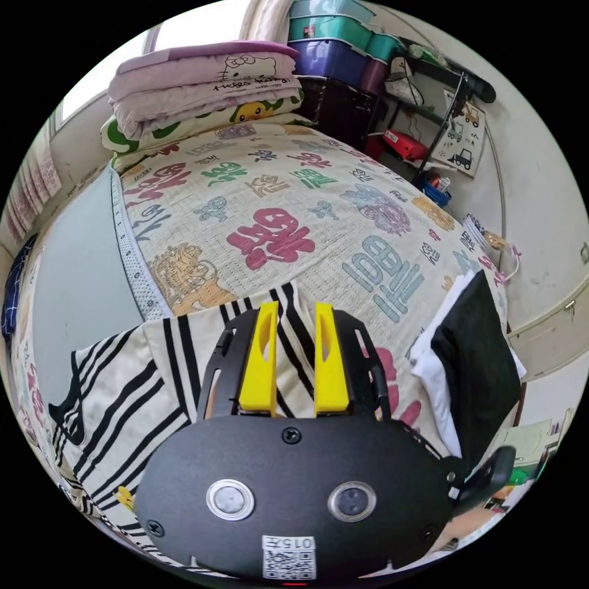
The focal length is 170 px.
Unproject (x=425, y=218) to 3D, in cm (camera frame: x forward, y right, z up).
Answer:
(46.4, 45.9, 28.9)

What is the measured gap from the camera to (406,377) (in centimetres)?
24.7

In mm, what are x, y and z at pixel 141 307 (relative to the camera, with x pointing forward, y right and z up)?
(208, -245, -12)

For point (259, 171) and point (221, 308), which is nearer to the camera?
point (221, 308)

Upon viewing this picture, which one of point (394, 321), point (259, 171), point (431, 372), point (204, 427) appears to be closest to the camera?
point (204, 427)

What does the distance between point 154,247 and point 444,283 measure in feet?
2.21

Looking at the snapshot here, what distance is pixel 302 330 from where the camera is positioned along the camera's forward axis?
251 mm

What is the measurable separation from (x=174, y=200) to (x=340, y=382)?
1.593 ft

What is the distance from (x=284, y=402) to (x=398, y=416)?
0.20 metres

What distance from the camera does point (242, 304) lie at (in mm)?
255

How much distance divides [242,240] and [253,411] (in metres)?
0.29

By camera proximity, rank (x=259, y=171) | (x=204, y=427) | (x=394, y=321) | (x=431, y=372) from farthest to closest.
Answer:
(x=259, y=171) → (x=394, y=321) → (x=431, y=372) → (x=204, y=427)

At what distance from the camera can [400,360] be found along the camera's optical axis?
25.7 cm

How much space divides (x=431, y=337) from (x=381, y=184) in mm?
555

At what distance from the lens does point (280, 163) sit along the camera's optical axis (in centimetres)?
43.0

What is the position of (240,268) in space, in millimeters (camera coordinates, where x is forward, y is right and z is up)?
(277, -93, 53)

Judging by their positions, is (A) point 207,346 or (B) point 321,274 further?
(B) point 321,274

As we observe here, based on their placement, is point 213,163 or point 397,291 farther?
point 213,163

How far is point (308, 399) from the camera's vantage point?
0.22 m

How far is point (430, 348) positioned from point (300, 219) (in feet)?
1.11

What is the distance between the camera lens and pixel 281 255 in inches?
11.79

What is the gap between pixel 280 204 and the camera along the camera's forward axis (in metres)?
0.35

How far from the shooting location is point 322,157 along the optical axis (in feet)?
1.63
